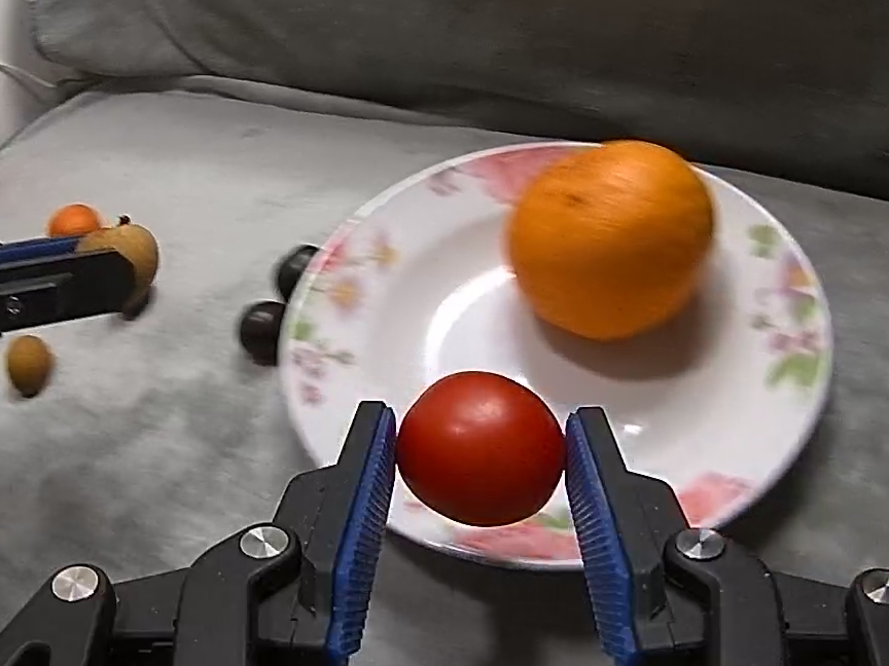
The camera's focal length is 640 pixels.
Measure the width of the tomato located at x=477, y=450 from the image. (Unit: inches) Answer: Something like 1.2 inches.
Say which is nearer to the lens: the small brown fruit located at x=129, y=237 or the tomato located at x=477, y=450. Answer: The tomato is nearer.
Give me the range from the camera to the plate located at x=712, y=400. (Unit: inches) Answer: I'd estimate 7.4 inches.
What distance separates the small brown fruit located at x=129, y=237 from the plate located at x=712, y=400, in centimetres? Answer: ~19.0 centimetres
